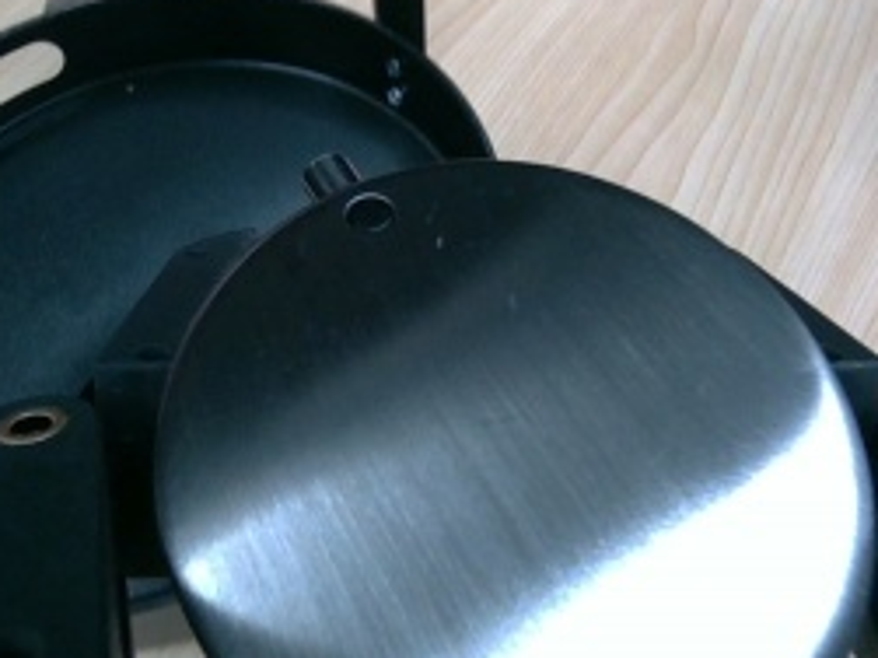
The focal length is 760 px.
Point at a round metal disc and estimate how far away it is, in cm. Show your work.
Position in the image: (515, 470)
Edge pixels: (162, 430), (851, 430)
Apparent size = 851 - 162 = 689 px
Physical size ≈ 6.3 cm
Depth = focal length · physical size / apparent size = 760 · 6.3 / 689 = 6.9 cm
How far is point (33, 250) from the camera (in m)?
0.29
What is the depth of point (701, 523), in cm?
6.3
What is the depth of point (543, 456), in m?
0.07
